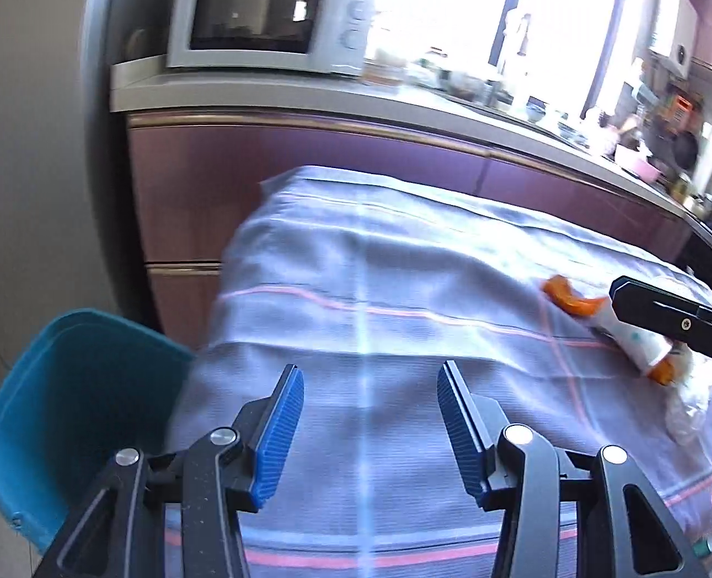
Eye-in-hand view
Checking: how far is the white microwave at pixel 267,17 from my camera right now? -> 52.8 centimetres
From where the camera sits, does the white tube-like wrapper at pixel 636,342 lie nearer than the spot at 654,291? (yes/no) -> No
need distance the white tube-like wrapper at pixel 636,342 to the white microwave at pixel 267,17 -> 81.9 centimetres
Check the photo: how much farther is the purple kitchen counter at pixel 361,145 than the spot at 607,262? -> 18.2 centimetres
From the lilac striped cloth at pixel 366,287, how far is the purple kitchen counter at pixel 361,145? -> 42.4 centimetres
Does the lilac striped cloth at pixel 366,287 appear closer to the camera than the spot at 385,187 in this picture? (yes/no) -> Yes
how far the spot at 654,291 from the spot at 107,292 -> 76.3 centimetres
